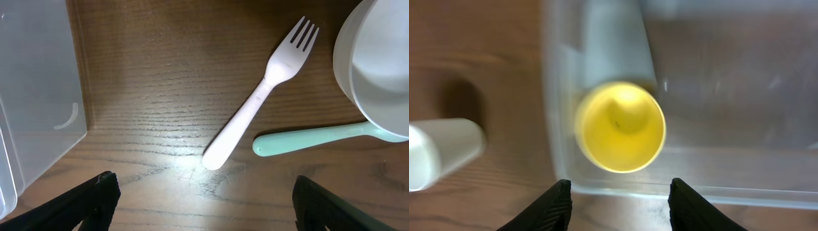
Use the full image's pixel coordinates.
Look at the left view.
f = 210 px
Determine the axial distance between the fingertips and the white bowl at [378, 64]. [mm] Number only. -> 103
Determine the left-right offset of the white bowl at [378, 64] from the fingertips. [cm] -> right: 14.6
